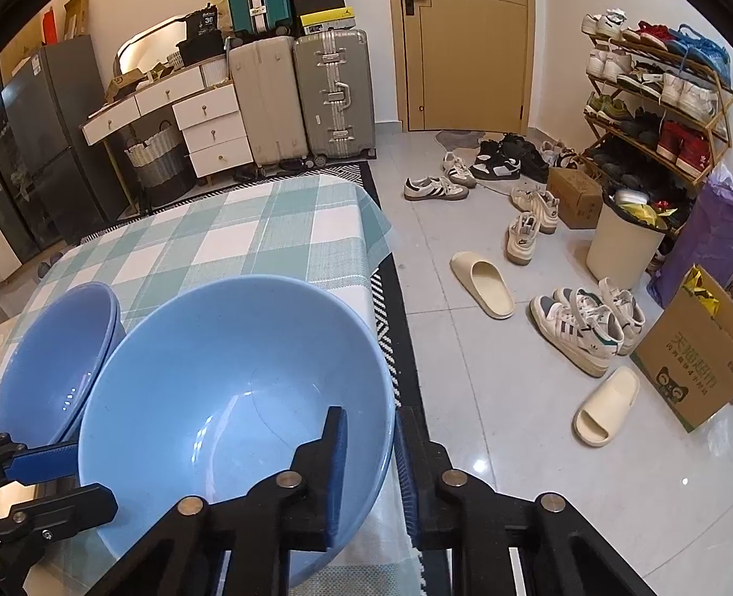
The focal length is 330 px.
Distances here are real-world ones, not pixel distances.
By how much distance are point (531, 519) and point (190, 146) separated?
220.0 centimetres

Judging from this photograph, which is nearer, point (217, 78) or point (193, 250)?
point (193, 250)

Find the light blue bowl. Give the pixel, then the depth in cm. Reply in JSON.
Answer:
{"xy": [226, 395], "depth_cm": 20.6}

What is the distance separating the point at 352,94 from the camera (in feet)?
5.105

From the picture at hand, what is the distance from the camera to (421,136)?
2188mm

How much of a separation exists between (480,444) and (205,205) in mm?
777

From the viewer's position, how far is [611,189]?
876 mm

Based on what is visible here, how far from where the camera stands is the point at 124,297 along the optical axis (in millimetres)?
370

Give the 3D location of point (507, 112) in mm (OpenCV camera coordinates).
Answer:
(1241, -1713, 2368)

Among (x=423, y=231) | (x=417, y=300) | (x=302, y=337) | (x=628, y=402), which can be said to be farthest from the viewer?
(x=423, y=231)

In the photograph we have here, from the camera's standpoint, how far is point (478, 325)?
0.915 meters

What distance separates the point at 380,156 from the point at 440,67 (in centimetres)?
108.8

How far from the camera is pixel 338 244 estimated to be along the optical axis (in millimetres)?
389

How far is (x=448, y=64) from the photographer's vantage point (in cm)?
202.5

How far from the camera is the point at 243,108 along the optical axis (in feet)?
5.019

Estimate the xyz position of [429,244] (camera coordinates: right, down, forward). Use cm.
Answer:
(23.5, -20.4, 120.1)

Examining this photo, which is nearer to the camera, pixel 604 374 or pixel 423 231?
pixel 604 374

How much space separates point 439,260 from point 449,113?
6.364ft
